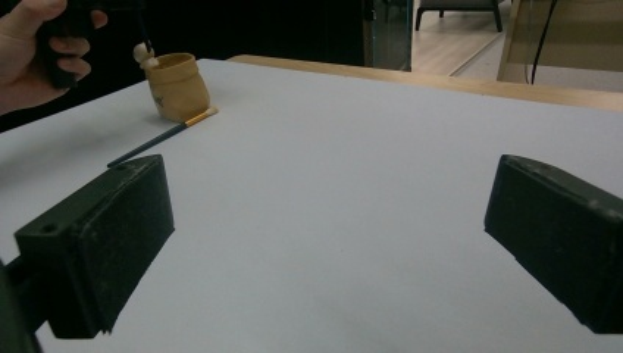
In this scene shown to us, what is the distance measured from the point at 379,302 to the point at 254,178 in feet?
0.561

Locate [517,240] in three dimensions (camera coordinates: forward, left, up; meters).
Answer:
(0.083, -0.054, -0.016)

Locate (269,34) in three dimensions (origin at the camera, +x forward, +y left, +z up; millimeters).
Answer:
(1580, 201, 709)

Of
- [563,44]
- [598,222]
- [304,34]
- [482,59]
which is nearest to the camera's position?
[598,222]

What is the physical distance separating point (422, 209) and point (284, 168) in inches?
5.42

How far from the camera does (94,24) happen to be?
0.386 metres

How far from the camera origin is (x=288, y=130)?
38.3cm

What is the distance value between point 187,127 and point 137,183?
1.255ft

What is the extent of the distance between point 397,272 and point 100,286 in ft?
0.570

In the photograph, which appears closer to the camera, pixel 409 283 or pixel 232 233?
pixel 409 283

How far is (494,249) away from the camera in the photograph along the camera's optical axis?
0.204 metres

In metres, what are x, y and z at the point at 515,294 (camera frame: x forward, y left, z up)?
(0.178, -0.115, -0.066)

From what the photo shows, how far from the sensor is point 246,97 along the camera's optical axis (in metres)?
0.490

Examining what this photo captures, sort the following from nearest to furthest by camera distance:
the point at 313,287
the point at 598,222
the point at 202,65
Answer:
1. the point at 598,222
2. the point at 313,287
3. the point at 202,65

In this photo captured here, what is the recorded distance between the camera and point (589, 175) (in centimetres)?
24.4

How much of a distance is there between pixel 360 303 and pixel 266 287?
6.1cm

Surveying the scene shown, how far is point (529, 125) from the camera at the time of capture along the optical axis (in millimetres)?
314

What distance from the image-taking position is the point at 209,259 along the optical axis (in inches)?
9.24

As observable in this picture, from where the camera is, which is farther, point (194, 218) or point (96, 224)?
point (194, 218)

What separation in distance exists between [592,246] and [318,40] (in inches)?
62.48

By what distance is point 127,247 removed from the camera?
0.072 meters

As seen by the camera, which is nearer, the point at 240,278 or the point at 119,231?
the point at 119,231

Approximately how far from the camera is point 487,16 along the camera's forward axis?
333.1 centimetres
